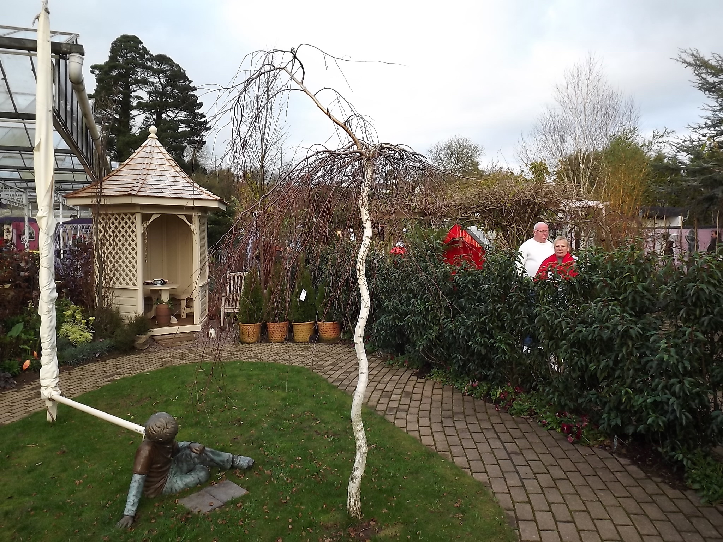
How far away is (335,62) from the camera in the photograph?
261 cm

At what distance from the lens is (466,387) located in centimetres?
534

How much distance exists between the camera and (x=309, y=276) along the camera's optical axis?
852 cm

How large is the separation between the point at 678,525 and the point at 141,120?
958 inches

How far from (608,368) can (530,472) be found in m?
1.10

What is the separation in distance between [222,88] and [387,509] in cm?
302

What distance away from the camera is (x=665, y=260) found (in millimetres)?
3568

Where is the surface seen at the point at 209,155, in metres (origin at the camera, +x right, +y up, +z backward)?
(-0.95, 0.72, -2.69)

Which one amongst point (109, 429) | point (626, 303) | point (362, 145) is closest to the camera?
point (362, 145)

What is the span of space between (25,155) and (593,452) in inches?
517

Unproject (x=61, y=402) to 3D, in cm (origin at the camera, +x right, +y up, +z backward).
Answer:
(-309, -136, -443)

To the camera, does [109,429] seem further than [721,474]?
Yes

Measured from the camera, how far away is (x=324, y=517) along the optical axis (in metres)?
3.01

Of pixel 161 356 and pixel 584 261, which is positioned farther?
pixel 161 356

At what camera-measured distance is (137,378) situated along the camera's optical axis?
619 cm

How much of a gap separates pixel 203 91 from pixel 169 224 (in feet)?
31.7

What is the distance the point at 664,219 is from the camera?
46.9ft

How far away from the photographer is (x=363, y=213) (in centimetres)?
271

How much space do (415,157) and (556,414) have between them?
3143 millimetres

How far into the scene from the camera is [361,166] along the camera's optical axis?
9.00 feet

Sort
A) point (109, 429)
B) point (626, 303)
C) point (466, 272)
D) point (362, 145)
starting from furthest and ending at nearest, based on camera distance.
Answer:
point (466, 272)
point (109, 429)
point (626, 303)
point (362, 145)

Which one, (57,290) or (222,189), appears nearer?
(222,189)

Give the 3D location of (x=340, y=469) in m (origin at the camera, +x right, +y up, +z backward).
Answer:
(-0.18, -1.69, -3.65)
